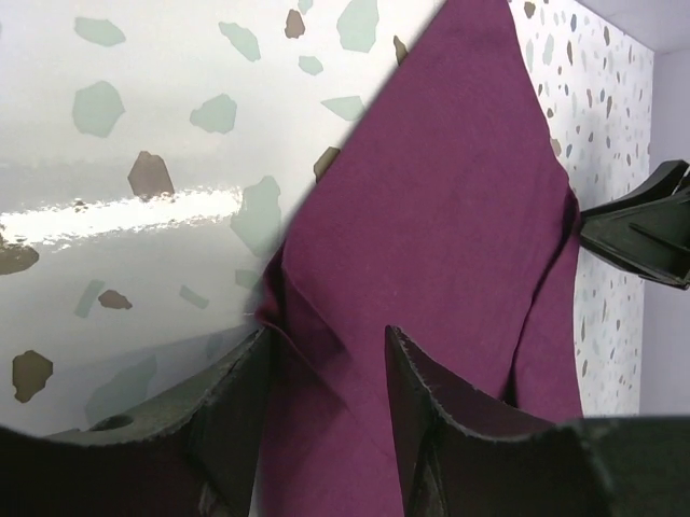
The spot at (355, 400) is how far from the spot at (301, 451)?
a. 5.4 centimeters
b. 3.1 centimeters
b. 3.1 centimeters
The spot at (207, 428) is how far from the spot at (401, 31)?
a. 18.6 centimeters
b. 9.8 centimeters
a. 18.6 centimeters
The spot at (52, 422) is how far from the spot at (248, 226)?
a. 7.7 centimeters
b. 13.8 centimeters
a. 7.7 centimeters
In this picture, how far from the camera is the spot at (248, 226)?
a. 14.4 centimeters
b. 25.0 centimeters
a. 14.4 centimeters
